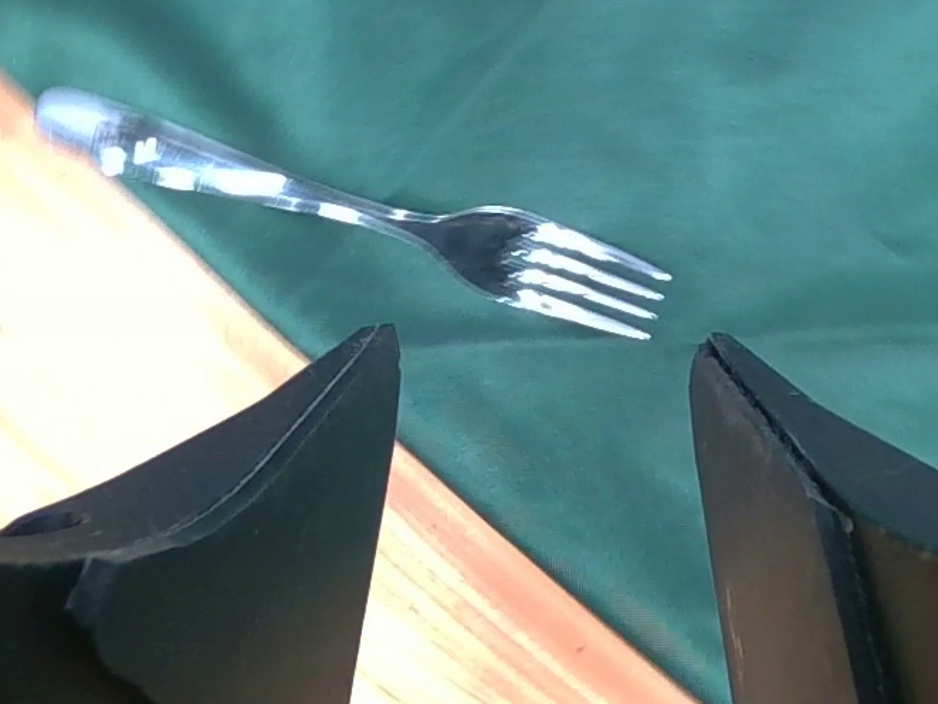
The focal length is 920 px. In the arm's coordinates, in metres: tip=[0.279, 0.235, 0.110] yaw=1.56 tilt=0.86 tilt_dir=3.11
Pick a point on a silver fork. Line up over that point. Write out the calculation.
Silver fork: at (532, 264)
Going straight down, the gripper lands at: (535, 302)
Gap right in the image ≈ -0.001 m
Gap up in the image ≈ 0.010 m
Image right, in the arm's axes = (cos(yaw), sin(yaw)) = (cos(1.56), sin(1.56)) = (0.011, 1.000)
Image up, in the arm's axes = (-sin(yaw), cos(yaw)) = (-1.000, 0.011)
Move = gap right × image right + gap up × image up = -0.001 × (0.011, 1.000) + 0.010 × (-1.000, 0.011) = (-0.010, -0.001) m
Target = tip + move = (0.279, 0.235) + (-0.010, -0.001) = (0.269, 0.234) m
Distance to move = √((-0.010)² + (-0.001)²) = 0.010 m
Lined up already (within 0.02 m)? 0.010 < 0.02, so yes
